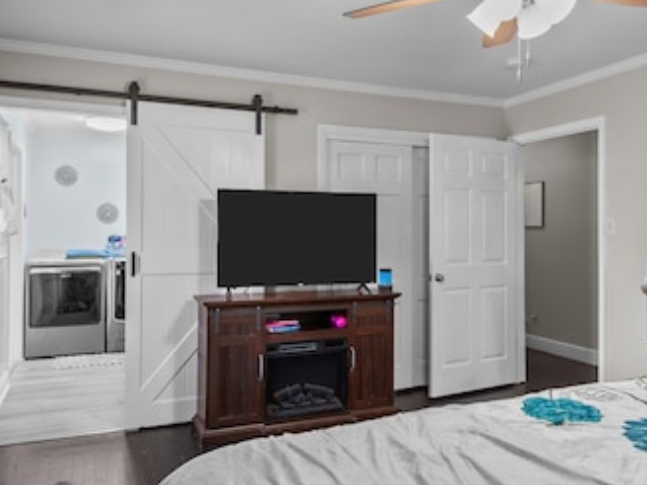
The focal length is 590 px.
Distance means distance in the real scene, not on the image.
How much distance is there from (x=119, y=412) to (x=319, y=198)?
82.2 inches

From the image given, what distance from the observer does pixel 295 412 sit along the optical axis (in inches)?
152

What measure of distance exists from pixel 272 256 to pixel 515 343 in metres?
2.30

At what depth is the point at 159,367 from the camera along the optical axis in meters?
4.09

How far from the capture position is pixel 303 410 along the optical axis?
3882 mm

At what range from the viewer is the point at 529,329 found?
6.33 m

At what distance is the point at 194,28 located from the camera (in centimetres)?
342

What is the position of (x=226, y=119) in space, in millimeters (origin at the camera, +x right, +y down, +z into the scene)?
(-677, -873, 4189)

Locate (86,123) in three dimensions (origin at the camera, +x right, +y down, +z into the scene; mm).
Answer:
(-2496, -1266, 6344)

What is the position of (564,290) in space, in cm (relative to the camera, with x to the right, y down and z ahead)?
(243, 47, 585)

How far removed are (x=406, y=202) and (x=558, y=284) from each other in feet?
7.16

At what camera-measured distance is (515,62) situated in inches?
96.5

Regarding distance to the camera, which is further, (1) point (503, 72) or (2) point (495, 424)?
(1) point (503, 72)

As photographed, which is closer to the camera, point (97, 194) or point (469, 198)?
point (469, 198)

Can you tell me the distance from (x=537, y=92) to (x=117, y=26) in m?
3.20

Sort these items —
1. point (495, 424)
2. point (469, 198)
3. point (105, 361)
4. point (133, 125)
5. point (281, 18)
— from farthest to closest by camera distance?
point (105, 361) > point (469, 198) > point (133, 125) > point (281, 18) > point (495, 424)

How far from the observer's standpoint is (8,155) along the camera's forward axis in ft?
17.3

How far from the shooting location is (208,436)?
12.0 feet

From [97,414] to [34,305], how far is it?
7.00 feet

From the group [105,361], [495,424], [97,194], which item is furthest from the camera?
[97,194]

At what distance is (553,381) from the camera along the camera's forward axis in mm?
4996

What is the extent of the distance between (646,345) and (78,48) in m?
4.14

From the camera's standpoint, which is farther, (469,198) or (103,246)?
(103,246)
